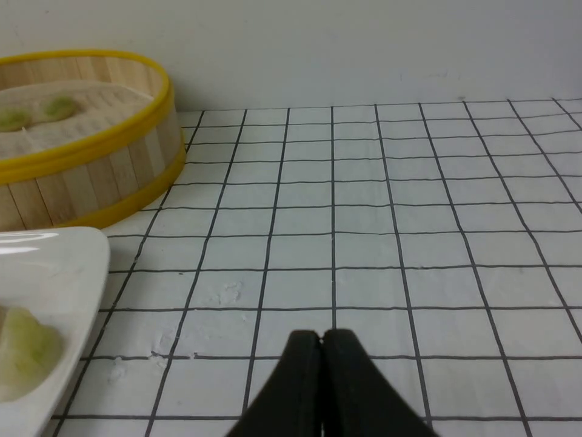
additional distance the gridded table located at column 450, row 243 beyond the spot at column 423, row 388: 0.097m
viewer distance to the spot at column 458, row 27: 0.532m
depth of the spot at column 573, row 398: 0.268m
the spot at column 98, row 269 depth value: 0.344m
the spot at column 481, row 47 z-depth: 0.542m
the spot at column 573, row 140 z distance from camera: 0.485m
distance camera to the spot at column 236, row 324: 0.330m
